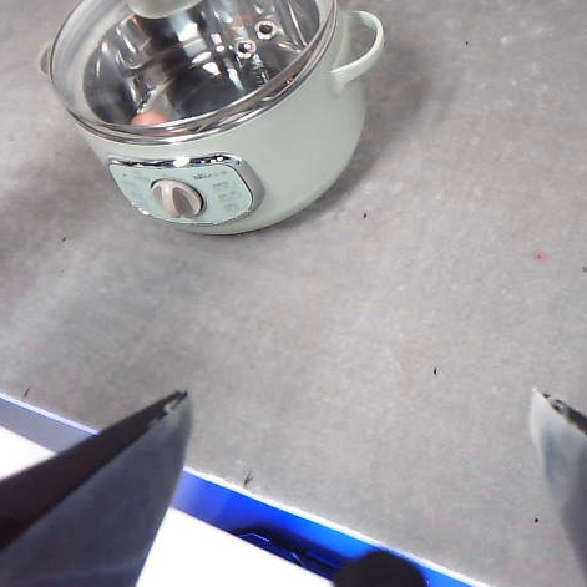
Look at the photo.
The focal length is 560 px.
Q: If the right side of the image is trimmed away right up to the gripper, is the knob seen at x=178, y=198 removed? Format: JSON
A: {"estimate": "no"}
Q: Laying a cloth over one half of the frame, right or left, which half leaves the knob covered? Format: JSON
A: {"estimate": "left"}
